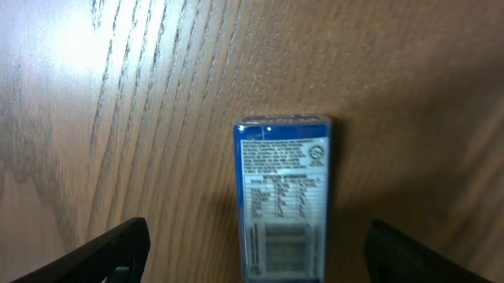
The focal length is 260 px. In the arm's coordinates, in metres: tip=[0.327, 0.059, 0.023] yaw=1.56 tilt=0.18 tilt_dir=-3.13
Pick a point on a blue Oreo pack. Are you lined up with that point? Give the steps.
Blue Oreo pack: pixel (282, 141)
Where the gripper would land: (252, 212)
Error right in the picture ≈ 0.012 m
Error up in the picture ≈ 0.031 m
Picture right, in the arm's axes = (cos(yaw), sin(yaw)) = (cos(1.56), sin(1.56)) = (0.011, 1.000)
Picture up, in the arm's axes = (-sin(yaw), cos(yaw)) = (-1.000, 0.011)
Move = error right × picture right + error up × picture up = 0.012 × (0.011, 1.000) + 0.031 × (-1.000, 0.011) = (-0.031, 0.012) m
Target = tip + move = (0.327, 0.059) + (-0.031, 0.012) = (0.296, 0.071) m
Distance to move = √((-0.031)² + 0.012²) = 0.033 m
Lined up (within 0.02 m)? 0.033 ≥ 0.02, so no
